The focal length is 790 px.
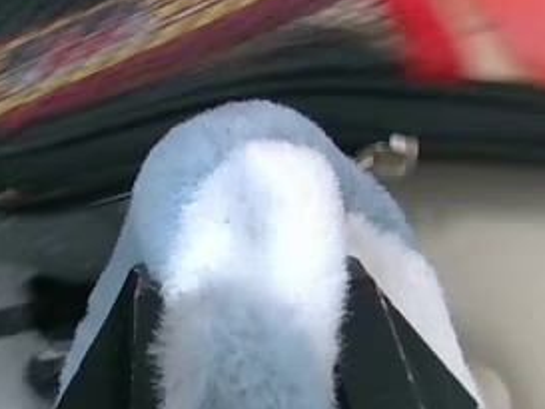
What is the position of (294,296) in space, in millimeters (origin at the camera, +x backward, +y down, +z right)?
(-69, 8, 2)

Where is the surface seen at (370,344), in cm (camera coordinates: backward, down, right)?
(-7.8, 1.3, 0.9)

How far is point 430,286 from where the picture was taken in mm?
105

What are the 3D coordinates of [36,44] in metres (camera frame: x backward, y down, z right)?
(-0.167, -0.035, -0.052)

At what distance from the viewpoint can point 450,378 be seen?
77mm

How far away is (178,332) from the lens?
0.070 m

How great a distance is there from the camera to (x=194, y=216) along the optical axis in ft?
0.250

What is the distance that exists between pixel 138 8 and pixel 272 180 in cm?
11.1

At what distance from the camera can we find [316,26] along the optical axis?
17.6 centimetres

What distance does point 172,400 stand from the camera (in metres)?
0.067

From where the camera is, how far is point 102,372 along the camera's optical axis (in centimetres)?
7.2

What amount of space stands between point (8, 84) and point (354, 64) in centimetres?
7.5

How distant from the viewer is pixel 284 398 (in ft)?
0.215

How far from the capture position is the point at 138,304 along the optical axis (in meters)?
0.080
